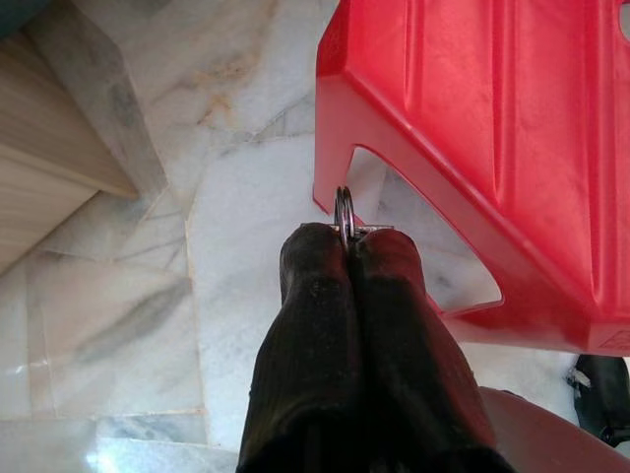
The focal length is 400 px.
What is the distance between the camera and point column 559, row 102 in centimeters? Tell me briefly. About 20.4 cm from the camera.
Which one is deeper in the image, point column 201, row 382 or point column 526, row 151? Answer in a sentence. The more distant is point column 201, row 382.
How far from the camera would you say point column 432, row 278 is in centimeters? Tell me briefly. Around 61.1 cm.
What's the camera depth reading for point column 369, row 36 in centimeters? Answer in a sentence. It's about 20.6 cm away.
